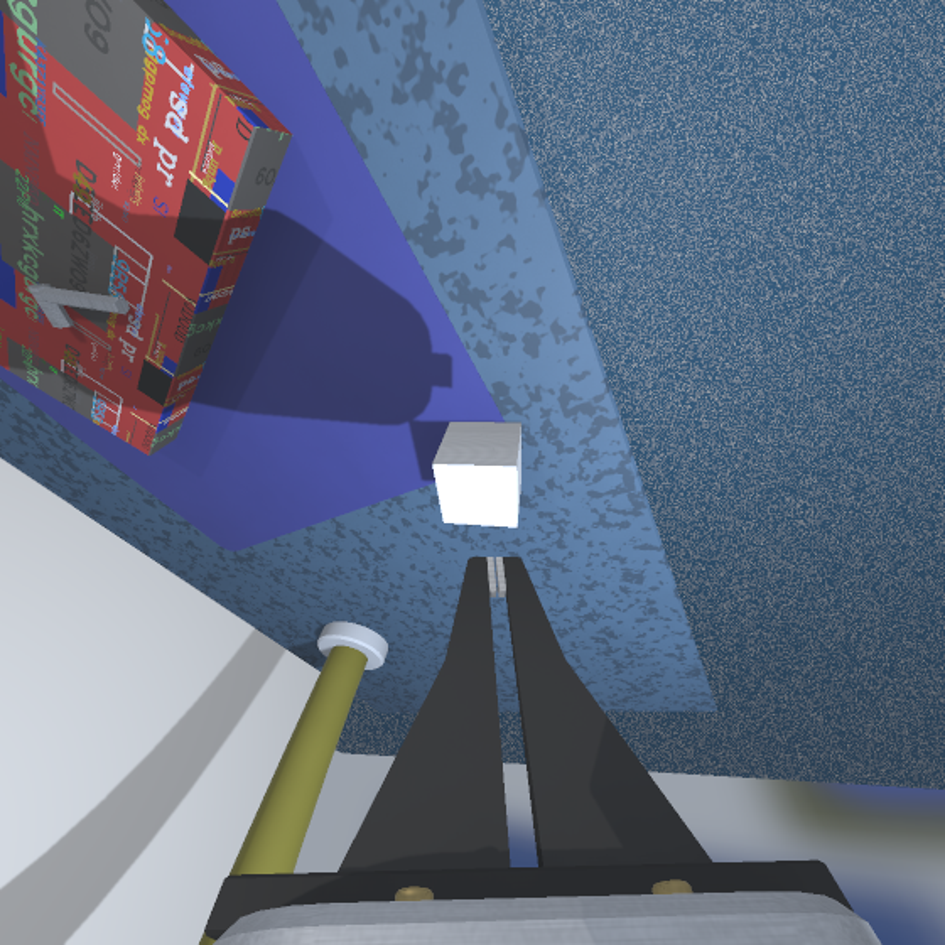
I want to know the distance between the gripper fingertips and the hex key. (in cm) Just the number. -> 25.9
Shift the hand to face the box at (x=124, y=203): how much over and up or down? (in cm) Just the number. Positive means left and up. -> [16.5, 11.5]
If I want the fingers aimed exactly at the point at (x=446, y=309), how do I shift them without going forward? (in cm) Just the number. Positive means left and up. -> [2.0, 7.0]
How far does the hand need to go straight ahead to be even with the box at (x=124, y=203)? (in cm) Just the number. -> 11.2
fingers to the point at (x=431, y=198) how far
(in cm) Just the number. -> 16.4
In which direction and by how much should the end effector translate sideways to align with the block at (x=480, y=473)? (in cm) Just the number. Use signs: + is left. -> 0.2
